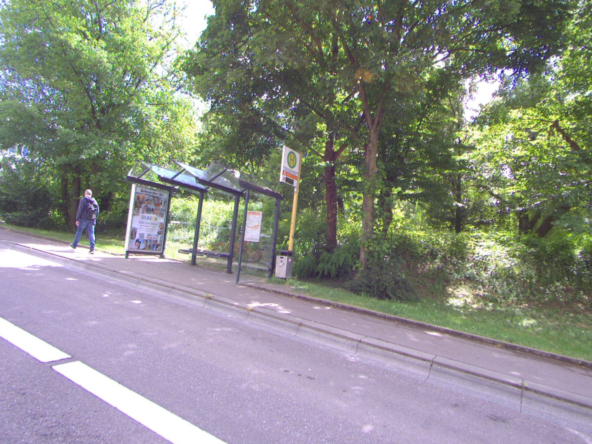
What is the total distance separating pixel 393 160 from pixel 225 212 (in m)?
10.6

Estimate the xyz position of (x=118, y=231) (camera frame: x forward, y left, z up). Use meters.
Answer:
(20.49, 9.77, -0.52)

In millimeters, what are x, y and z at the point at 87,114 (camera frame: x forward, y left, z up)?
(16182, 8997, 4477)

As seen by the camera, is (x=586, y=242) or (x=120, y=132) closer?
(x=586, y=242)

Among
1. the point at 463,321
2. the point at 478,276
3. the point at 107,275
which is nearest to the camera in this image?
the point at 463,321

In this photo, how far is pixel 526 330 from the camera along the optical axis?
7277mm

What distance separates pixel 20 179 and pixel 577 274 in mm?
24187

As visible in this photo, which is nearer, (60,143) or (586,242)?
(586,242)

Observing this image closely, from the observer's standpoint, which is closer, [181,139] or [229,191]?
[229,191]

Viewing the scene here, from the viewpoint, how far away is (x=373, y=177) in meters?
9.55

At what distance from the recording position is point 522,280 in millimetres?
10945

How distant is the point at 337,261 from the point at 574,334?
6.36 metres

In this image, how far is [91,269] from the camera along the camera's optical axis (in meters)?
8.75

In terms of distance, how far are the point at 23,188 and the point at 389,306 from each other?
19.7 m

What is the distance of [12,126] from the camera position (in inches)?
529

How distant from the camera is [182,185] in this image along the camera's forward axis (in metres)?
11.0

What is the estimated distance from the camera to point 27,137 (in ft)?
48.6

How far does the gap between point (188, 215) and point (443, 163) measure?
44.4ft

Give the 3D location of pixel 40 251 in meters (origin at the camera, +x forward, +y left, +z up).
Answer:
(10.24, 7.02, -0.77)

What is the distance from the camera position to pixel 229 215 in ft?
58.7

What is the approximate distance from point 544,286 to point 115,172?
16577mm

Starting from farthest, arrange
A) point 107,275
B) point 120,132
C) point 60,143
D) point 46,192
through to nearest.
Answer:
point 46,192 > point 120,132 > point 60,143 > point 107,275

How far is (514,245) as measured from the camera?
1394 cm
